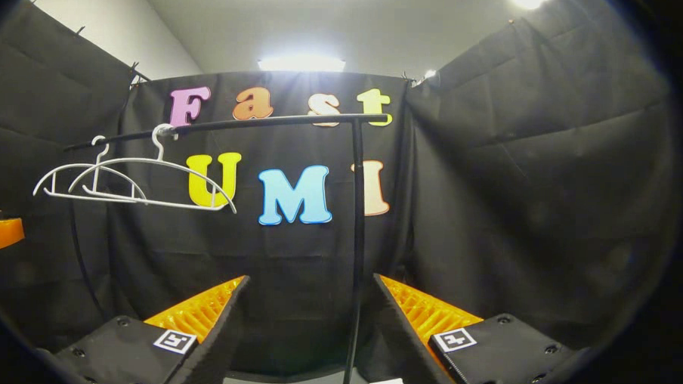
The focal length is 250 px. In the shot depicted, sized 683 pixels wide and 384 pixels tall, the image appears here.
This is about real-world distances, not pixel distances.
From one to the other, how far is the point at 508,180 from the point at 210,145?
131.8 centimetres

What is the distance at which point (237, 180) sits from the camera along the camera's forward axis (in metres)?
1.09

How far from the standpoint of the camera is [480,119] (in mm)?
770

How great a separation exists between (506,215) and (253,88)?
1414 mm

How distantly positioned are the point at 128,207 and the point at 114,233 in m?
0.19

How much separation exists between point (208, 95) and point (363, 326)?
5.530 ft

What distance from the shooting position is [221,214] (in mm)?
1025

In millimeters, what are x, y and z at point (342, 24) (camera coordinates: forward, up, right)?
(2023, 2014, 80)

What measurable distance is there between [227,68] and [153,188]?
262.0 centimetres

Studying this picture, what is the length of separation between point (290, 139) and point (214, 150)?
402mm

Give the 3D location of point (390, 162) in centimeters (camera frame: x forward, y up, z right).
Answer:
(121.4, 16.9, 25.5)

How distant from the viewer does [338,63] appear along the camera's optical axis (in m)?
2.71

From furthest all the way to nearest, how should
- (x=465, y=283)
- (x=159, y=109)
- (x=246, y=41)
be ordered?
1. (x=246, y=41)
2. (x=159, y=109)
3. (x=465, y=283)

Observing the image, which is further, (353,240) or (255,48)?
(255,48)

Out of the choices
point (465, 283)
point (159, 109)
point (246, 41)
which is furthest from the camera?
point (246, 41)

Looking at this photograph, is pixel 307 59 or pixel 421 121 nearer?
pixel 421 121

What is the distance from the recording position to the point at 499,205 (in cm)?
69.1

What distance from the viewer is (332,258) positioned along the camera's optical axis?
108.5cm

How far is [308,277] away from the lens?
1.05 metres

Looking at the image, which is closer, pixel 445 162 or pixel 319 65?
pixel 445 162

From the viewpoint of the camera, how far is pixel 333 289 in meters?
1.05

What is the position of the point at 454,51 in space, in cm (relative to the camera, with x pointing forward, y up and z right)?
(231.9, 193.2, 149.0)

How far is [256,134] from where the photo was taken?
3.808 ft
